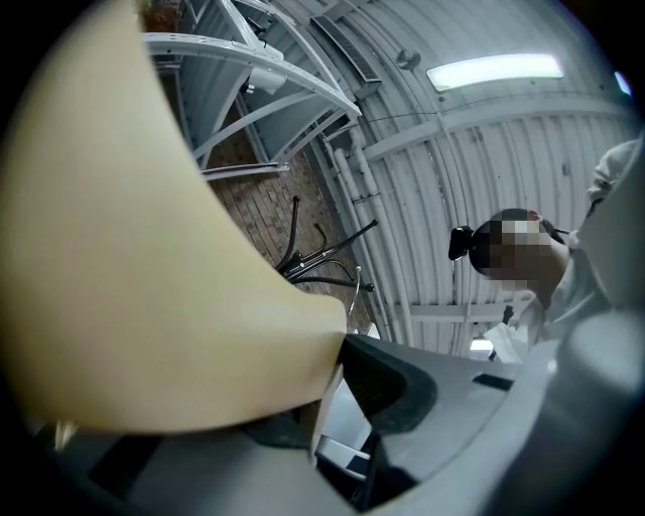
estimated 3D distance, point (393, 176) to point (408, 289) = 1.4 m
point (393, 176) depth = 1.4 m
measured depth of point (247, 170) = 0.7 m
